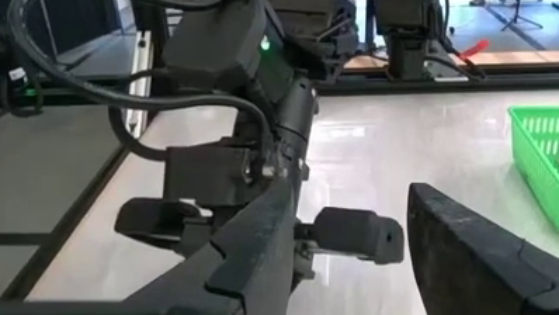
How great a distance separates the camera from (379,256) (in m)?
0.265

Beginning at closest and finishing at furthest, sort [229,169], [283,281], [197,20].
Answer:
1. [283,281]
2. [229,169]
3. [197,20]

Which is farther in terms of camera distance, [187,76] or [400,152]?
[400,152]

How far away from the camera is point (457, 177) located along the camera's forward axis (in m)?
0.461

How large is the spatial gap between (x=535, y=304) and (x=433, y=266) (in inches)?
1.25

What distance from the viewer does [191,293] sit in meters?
0.062

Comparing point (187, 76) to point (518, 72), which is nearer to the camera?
point (187, 76)

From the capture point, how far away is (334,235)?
26.7 cm

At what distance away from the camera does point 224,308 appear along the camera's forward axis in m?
0.056

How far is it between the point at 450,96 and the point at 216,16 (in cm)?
46.7

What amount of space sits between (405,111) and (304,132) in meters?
0.321

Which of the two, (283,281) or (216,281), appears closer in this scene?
(216,281)

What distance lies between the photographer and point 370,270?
360 millimetres

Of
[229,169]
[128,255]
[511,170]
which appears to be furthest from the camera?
[511,170]

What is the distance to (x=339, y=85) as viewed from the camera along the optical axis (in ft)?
2.185

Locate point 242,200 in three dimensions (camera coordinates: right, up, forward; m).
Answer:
(-0.019, -0.023, 0.250)

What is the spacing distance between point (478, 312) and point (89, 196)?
46.8 centimetres

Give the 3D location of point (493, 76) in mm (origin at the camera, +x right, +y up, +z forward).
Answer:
(320, 120, 654)

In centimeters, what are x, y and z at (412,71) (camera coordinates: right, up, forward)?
(19.1, 12.4, 64.2)

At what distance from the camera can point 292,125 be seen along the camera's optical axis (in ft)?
1.035

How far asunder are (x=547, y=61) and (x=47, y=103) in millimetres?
784

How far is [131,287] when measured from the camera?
366 mm

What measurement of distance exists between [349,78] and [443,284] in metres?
0.619
